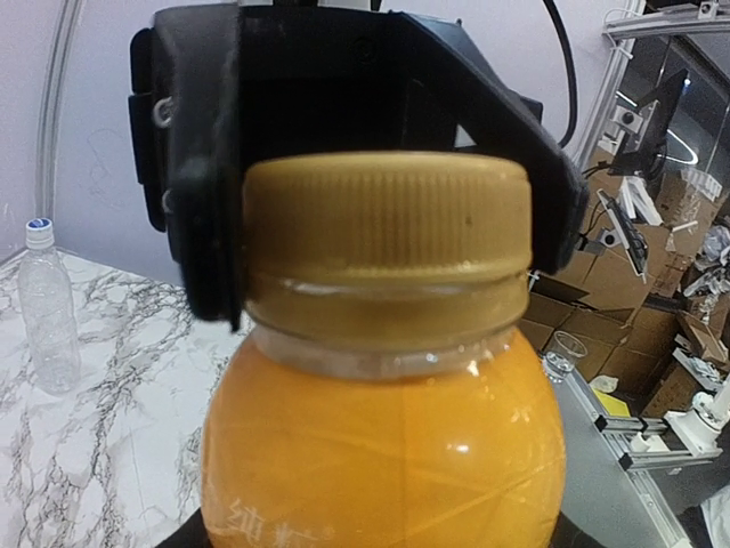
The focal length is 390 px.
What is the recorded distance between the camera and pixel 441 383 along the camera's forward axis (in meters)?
0.058

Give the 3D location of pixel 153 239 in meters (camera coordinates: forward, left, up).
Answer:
(0.671, 0.429, 0.083)

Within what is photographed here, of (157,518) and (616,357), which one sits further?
(616,357)

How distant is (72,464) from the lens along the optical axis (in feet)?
0.950

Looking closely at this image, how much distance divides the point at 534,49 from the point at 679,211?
236.0cm

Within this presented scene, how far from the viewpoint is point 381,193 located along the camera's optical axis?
5.1cm

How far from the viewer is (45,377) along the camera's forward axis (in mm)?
339

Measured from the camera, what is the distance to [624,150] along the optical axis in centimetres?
62.3

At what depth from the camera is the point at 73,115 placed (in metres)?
0.552

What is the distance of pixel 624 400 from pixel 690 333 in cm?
71.9

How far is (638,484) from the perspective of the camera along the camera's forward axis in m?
0.527

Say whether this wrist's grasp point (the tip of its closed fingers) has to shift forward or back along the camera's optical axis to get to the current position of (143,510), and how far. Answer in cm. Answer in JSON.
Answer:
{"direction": "forward", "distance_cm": 19.4}

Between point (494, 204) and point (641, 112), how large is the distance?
798 millimetres

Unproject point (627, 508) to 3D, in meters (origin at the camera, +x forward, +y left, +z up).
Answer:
(0.471, -0.430, -0.380)

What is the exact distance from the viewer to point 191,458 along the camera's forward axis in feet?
1.203

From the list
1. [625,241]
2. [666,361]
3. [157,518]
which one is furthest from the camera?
[666,361]

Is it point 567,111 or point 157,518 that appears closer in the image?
point 157,518

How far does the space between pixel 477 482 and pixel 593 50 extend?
0.797 meters

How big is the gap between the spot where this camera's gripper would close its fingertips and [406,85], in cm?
10.6

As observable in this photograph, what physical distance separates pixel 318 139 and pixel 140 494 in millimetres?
390

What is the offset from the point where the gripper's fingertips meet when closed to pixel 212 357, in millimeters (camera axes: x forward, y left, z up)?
(433, 235, -58)

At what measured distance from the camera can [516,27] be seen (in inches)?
21.23

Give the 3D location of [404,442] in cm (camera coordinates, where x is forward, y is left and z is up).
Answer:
(5.4, -0.5, -2.4)

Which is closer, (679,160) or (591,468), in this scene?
(591,468)

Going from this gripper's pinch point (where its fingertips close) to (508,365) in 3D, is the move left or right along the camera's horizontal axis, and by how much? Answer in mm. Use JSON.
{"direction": "right", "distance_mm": 23}

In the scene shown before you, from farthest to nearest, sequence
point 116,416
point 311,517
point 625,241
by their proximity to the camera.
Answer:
point 625,241, point 116,416, point 311,517

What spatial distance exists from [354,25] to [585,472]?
70.3 centimetres
